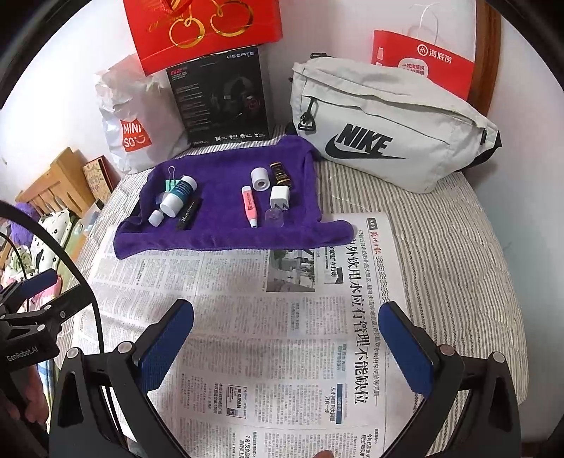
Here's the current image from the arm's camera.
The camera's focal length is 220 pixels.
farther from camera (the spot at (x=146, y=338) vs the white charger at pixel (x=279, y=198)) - The white charger at pixel (x=279, y=198)
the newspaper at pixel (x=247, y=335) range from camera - 231mm
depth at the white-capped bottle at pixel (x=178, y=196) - 339mm
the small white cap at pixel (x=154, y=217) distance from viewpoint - 332mm
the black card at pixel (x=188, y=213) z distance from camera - 337mm
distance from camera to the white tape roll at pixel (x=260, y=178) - 347mm
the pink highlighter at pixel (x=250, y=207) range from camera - 330mm
